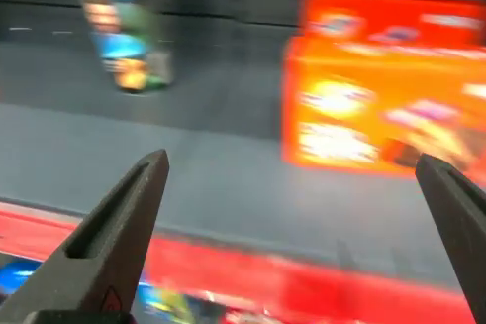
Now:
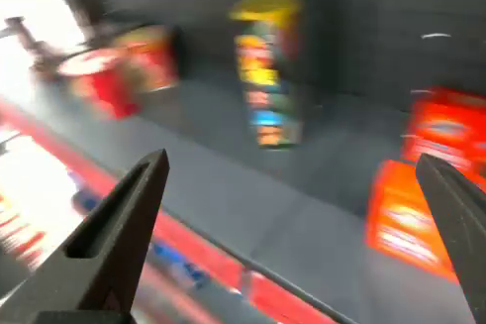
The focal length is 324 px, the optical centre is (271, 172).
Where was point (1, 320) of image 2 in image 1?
on the gripper
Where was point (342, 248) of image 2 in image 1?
[260, 173]
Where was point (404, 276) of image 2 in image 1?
[339, 182]
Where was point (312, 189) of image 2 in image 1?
[204, 125]
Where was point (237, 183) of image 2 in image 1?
[99, 139]
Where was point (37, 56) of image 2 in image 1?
out of view
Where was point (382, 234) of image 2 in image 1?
[304, 138]
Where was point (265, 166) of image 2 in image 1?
[136, 114]
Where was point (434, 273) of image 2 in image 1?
[367, 171]
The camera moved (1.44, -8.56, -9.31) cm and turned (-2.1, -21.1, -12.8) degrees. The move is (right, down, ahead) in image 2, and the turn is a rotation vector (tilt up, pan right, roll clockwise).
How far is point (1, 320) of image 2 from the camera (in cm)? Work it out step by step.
Same point in image 1: it moves with the camera, so can't triangulate
Depth by eye ≈ 6.2 cm
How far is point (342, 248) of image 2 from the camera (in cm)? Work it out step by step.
Same point in image 1: (260, 173)
Lens distortion: small
Without the rotation = (260, 173) rotated by (2.1, 21.1, 12.8) degrees = (384, 172)
Parallax in y = 172 − 248 = -76 px
Pixels from centre = 172 − 172 = 0 px
Depth = (focal length × move down − pixels from centre × move ahead) / parallax = (324 × (-8.56) − 0 × (-9.31)) / (-76) = (-2773.44 − 0) / (-76) = -2773.44 / (-76) = 36.5 cm
